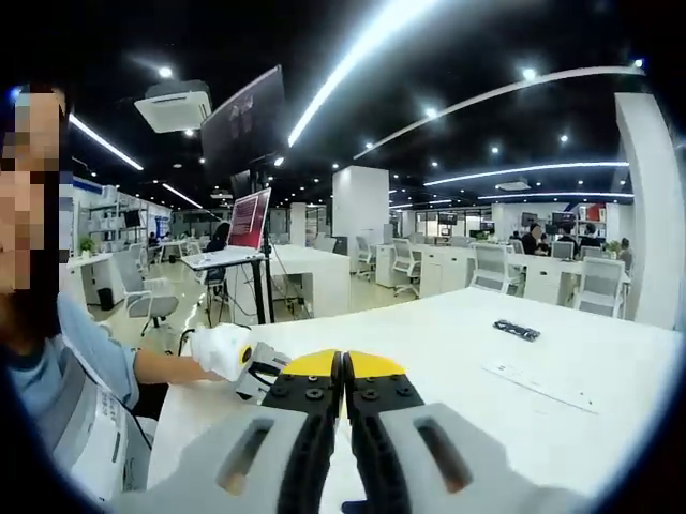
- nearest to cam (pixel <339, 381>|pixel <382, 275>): pixel <339, 381>
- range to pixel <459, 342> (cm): 48
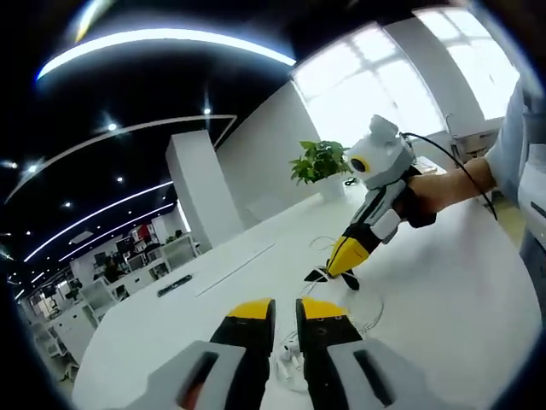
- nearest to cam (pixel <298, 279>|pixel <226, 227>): pixel <298, 279>
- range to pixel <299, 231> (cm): 59
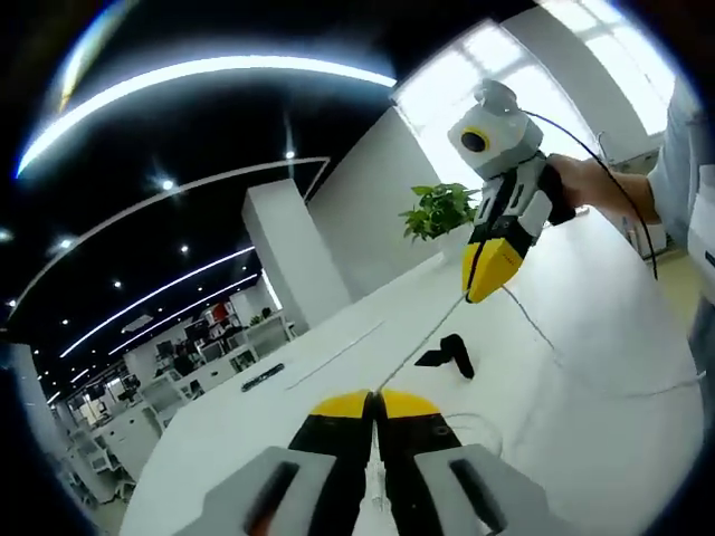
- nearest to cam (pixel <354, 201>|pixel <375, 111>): pixel <375, 111>
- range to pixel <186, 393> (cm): 154
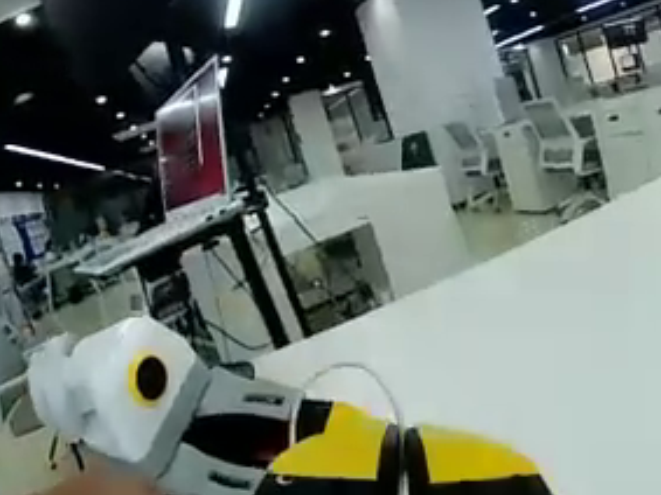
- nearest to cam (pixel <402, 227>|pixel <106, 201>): pixel <402, 227>
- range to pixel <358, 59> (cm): 514
